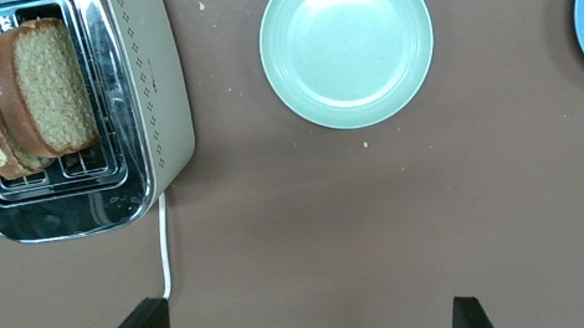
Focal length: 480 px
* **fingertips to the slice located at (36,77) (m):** 0.306
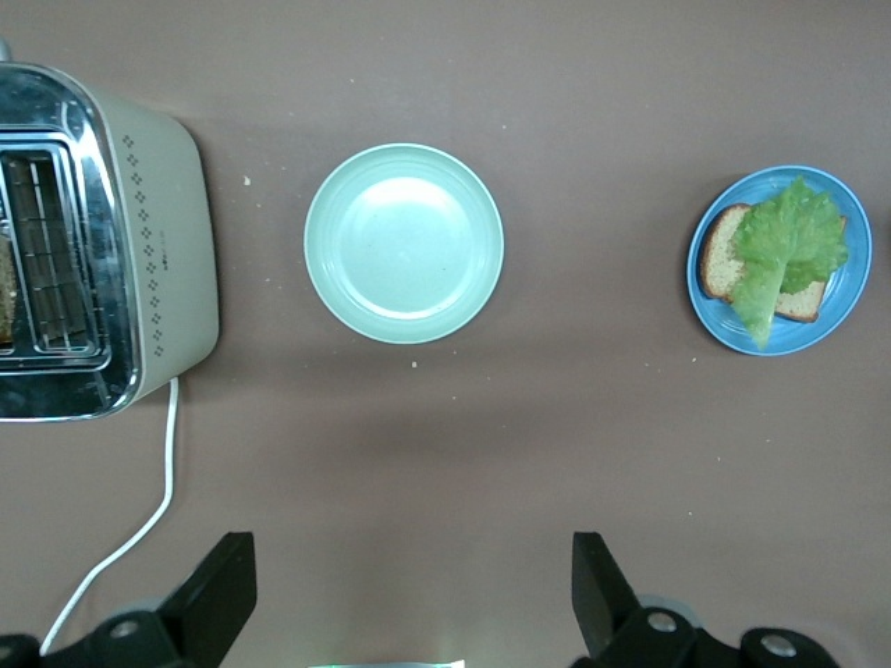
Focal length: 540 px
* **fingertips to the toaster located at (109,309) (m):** 0.328
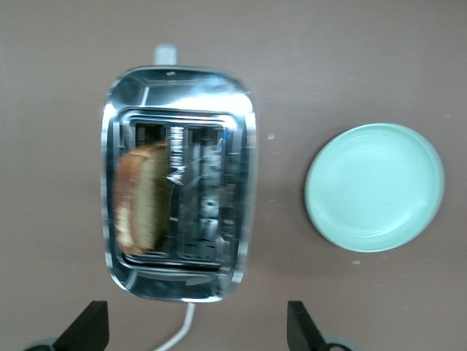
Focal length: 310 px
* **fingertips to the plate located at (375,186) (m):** 0.407
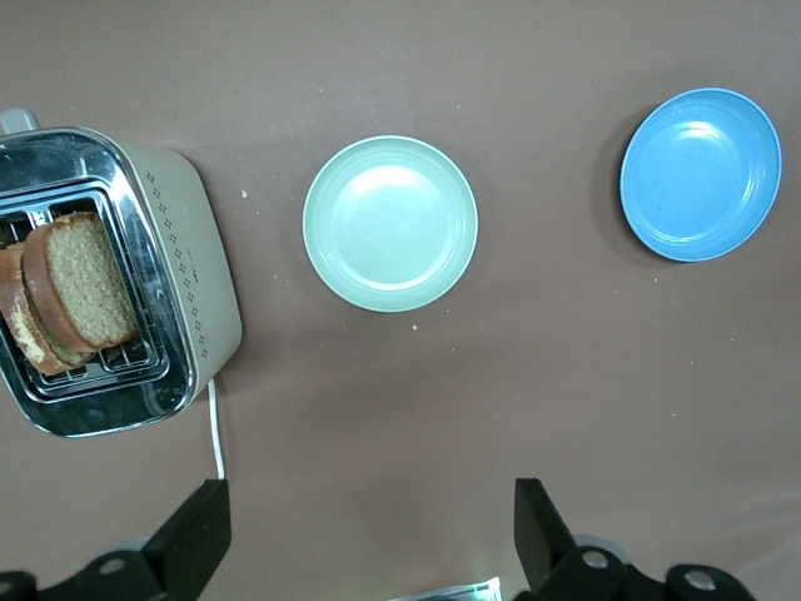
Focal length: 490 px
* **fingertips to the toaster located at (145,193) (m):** 0.334
